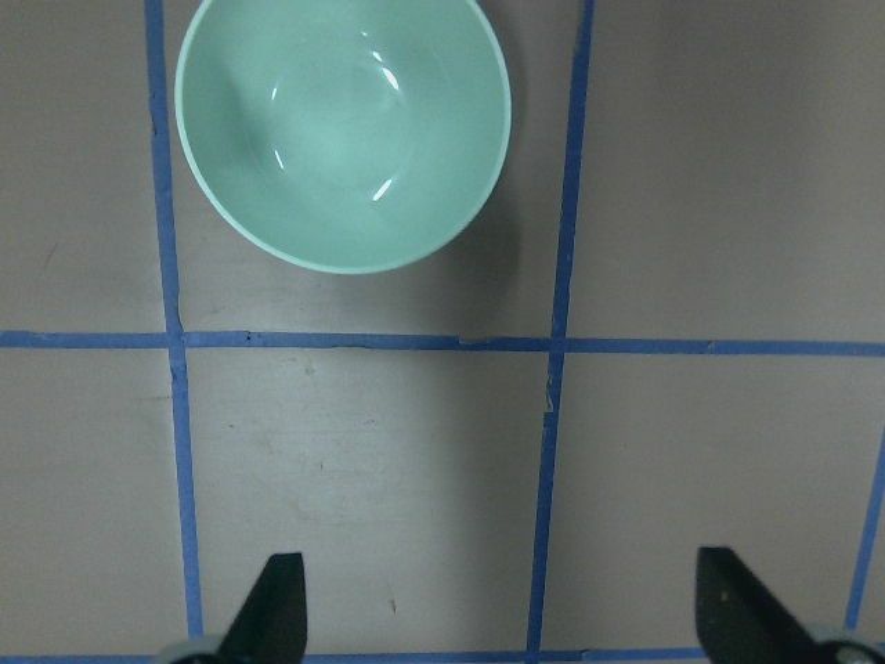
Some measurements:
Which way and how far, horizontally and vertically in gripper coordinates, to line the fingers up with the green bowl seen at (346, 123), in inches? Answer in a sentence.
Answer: To center the green bowl seen at (346, 123) on the tool axis, the gripper moves 2.8 inches to the left and 6.1 inches up.
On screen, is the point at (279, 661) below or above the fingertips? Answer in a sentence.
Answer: The point at (279, 661) appears below the fingertips in the frame.
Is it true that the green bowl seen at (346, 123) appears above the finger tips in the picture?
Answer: Yes.
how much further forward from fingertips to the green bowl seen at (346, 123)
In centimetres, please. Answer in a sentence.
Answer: The approach depth from the fingertips to the green bowl seen at (346, 123) is about 22.6 centimetres.
